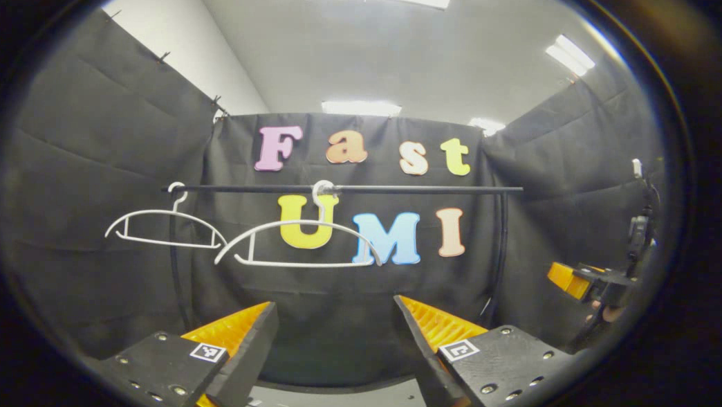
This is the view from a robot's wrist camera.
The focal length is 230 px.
Prompt: Which sits closer to the camera, the surface at (454, 101) or the surface at (213, 84), in this frame?
Response: surface at (213, 84)

Prompt: For this image, determine the depth of the surface at (299, 91). Use cm.
Response: 266

Prompt: So how much further back is the surface at (424, 109) than the surface at (183, 182), then (cm)?
Response: 202

Prompt: What's the depth of the surface at (354, 73) in this frame (cm)?
Response: 237

Prompt: What is the distance between the camera and the surface at (278, 80) (cm)?
Response: 237

Prompt: Taking depth into account, what's the distance between the surface at (183, 182) and the surface at (299, 91) (cm)?
Response: 238

